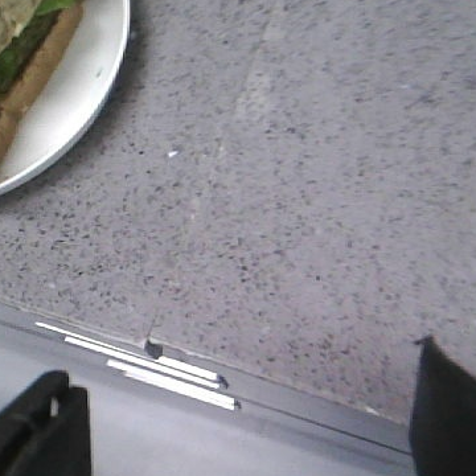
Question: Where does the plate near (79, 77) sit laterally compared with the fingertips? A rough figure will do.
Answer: 8 cm left

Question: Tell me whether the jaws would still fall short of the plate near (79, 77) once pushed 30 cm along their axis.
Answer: nope

